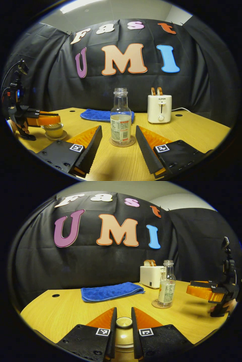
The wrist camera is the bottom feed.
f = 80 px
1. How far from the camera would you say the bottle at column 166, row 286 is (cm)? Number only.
23.2
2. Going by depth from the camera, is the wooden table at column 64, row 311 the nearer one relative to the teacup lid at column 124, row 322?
No
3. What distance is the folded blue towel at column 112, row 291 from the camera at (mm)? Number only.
409
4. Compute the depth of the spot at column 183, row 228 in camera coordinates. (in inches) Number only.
21.3
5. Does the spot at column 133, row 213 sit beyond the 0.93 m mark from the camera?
No
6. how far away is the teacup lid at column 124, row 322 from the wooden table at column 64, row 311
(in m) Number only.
0.259
